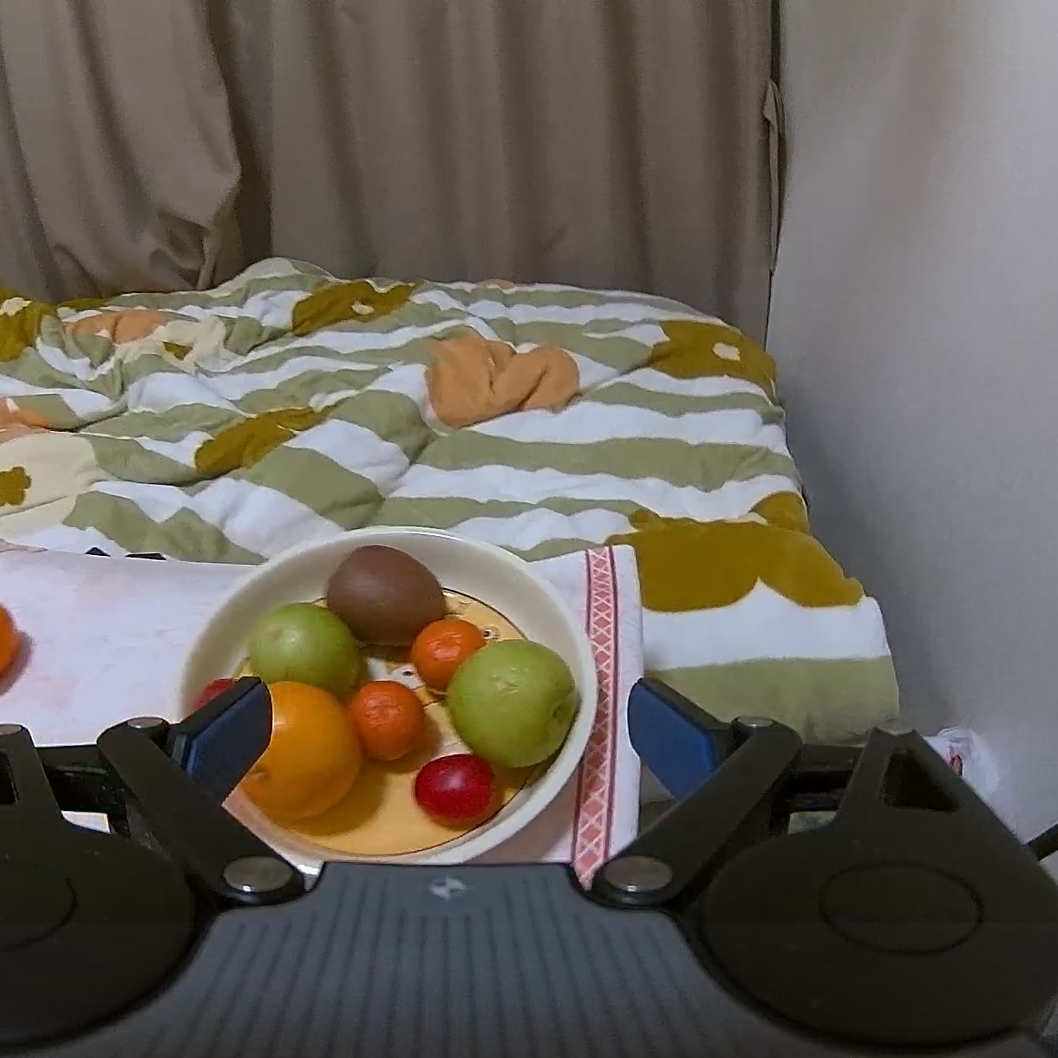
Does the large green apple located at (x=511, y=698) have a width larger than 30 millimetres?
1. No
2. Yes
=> 2
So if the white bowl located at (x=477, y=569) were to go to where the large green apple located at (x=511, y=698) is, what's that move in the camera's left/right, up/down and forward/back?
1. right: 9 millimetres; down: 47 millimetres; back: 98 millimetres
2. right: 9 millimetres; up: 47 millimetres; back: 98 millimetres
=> 1
